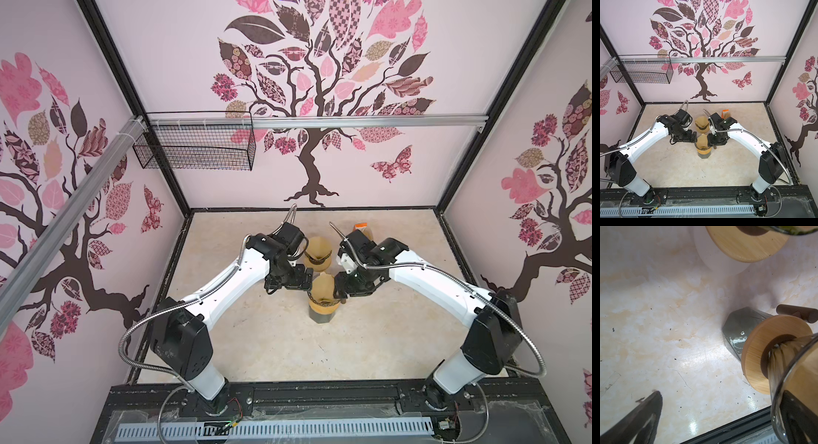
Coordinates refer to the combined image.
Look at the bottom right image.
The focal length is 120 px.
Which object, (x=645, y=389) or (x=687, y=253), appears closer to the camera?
(x=687, y=253)

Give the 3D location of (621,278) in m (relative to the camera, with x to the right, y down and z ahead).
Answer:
(-0.129, -0.079, 0.191)

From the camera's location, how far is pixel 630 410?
0.256 metres

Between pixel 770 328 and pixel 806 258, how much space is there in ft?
0.670

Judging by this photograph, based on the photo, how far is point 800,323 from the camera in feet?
0.443

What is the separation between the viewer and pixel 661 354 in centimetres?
23.4

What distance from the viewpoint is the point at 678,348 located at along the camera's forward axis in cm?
23.5

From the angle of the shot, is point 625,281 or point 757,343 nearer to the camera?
point 757,343

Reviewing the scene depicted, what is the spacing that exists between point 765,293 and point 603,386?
0.337m

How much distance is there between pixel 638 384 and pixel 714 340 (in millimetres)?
160

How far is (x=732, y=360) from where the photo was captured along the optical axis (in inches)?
10.27

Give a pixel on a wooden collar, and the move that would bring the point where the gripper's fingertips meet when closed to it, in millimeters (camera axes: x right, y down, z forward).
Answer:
(752, 349), offset (42, -32, 40)

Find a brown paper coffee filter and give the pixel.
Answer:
(817, 377)

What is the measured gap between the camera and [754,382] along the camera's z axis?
148 mm

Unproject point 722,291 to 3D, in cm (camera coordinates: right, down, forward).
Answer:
(2.6, -7.3, 21.7)

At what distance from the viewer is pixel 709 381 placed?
10.50 inches

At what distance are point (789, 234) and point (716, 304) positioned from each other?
0.518 ft

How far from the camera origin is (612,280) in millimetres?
190

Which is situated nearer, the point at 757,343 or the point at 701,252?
the point at 757,343
